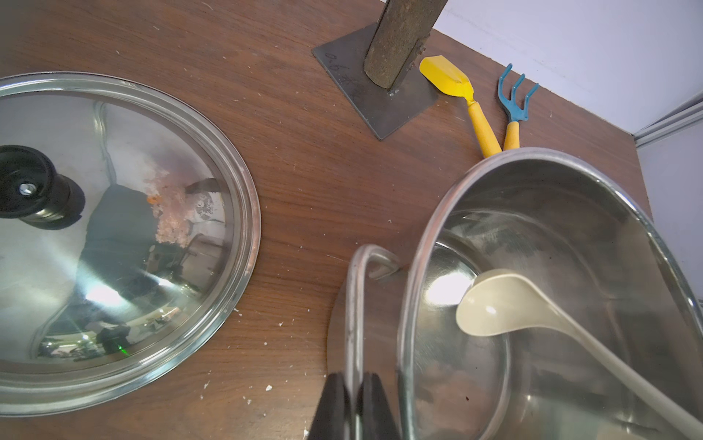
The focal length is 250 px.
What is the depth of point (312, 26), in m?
0.38
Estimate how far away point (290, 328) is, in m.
0.25
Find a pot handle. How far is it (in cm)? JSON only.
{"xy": [352, 355], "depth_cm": 8.7}
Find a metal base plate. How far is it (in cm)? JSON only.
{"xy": [384, 110], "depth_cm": 37.8}
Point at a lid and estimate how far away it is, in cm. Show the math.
Position in the image: (130, 216)
Edges: (130, 81), (130, 391)
Apparent size = 391 - 81 = 310 px
Physical size: about 27.3 cm
Distance = focal length * physical size / apparent size = 250 * 27.3 / 310 = 22.0 cm
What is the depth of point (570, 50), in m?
0.49
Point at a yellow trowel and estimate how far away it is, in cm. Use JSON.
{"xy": [438, 69], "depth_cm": 40.5}
